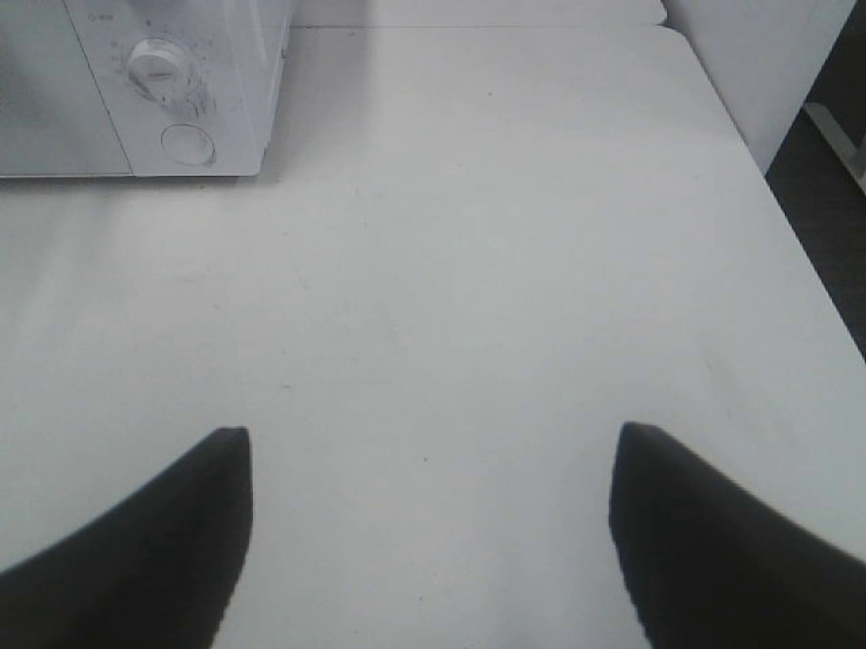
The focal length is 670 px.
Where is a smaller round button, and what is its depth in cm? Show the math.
Location: (187, 142)
Endpoints: (163, 144), (213, 144)
Size in the image = 213 − 163 = 50 px
Real size ≈ 3.5 cm
Distance = focal length × real size / size in the image = 670 × 3.5 / 50 = 46.9 cm
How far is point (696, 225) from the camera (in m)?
0.510
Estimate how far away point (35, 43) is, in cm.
42.1
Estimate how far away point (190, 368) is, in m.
0.418
